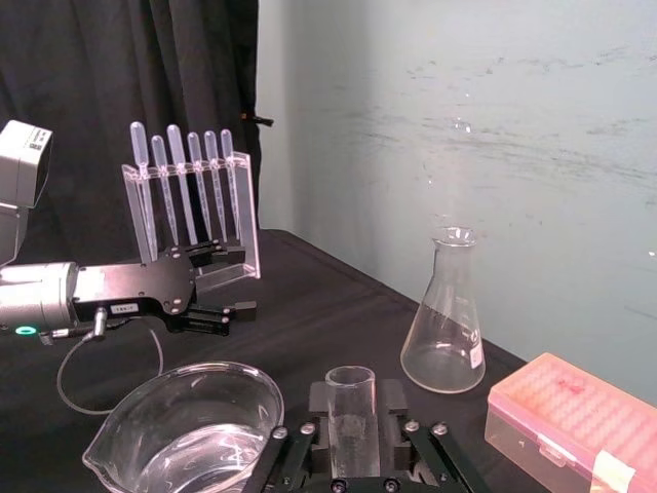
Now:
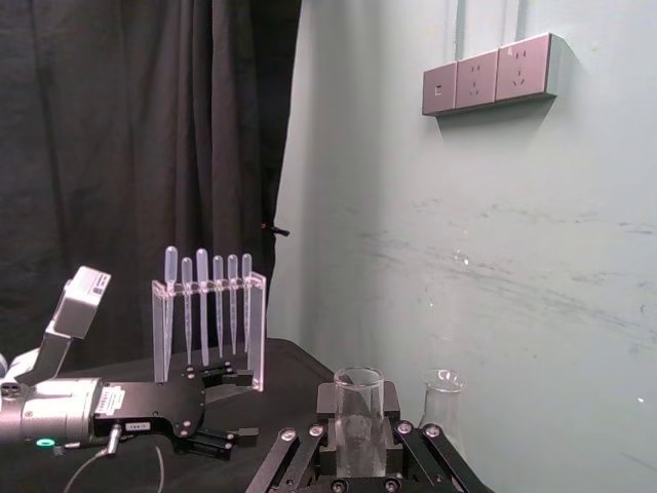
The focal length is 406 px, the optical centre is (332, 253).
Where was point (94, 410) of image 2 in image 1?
[72, 294]
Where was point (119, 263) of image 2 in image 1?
[93, 167]
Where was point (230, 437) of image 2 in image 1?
[226, 311]
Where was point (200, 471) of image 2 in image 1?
[203, 354]
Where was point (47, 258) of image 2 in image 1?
hidden
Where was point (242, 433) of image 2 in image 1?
[239, 307]
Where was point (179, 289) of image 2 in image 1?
[153, 172]
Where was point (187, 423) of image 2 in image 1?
[177, 301]
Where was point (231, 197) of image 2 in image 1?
[202, 77]
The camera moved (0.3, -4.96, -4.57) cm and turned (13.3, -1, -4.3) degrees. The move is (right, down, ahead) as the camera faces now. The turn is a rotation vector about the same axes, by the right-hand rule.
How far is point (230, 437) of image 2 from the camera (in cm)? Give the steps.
In image 1: (226, 311)
Lens distortion: small
Without the rotation = (226, 311) rotated by (-13.3, 1, 4.3) degrees = (219, 403)
Disparity in y = 403 − 437 = -34 px
Pixels from centre = 403 − 253 = 150 px
Depth = (focal length × move down − pixels from centre × move ahead) / disparity = (406 × (-4.96) − 150 × (-4.57)) / (-34) = (-2013.76 − (-685.5)) / (-34) = -1328.26 / (-34) = 39.1 cm
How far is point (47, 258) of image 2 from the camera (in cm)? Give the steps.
In image 1: hidden, so can't triangulate
Estimated depth ≈ 104.4 cm
